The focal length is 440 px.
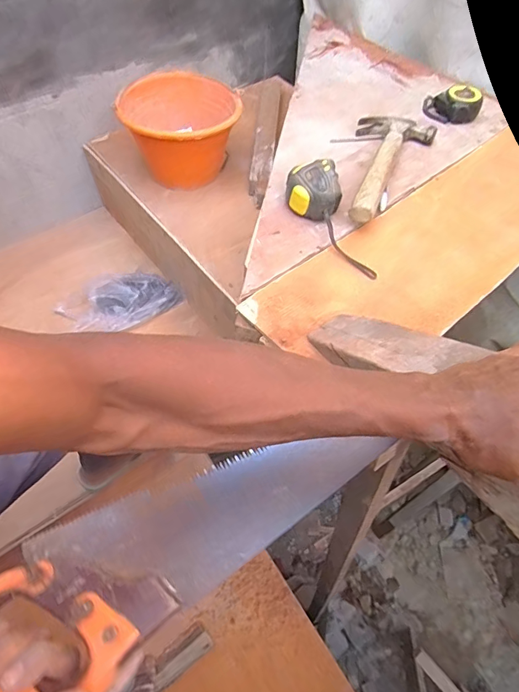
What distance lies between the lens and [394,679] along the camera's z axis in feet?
6.364

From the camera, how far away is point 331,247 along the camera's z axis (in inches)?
24.29

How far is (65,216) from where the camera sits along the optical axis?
3.758 feet

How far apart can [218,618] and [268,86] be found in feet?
4.569

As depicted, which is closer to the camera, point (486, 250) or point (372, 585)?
point (486, 250)

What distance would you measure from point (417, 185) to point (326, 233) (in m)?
0.194

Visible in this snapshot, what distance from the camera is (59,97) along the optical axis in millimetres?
940

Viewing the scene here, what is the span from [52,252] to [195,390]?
1007mm

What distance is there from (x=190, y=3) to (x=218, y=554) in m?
1.127

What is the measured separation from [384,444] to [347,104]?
2.187ft

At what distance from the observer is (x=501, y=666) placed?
6.564 feet

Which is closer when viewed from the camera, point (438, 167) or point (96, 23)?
point (438, 167)

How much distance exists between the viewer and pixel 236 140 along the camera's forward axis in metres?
1.043

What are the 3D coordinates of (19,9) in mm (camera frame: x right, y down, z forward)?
(-436, -610, 797)

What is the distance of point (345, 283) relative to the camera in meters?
0.578

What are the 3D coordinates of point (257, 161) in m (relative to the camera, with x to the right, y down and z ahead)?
(-0.005, -0.404, 0.961)

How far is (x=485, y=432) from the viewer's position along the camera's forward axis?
305 mm

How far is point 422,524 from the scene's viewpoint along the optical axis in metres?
2.314

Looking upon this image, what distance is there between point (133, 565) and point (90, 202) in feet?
3.337

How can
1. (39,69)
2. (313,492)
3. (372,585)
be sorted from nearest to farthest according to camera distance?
(313,492) < (39,69) < (372,585)

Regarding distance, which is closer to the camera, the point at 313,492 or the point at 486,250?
the point at 313,492

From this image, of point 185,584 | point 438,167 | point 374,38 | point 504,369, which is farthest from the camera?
point 374,38

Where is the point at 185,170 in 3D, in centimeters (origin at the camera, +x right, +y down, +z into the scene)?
(-15.1, -36.0, 89.9)
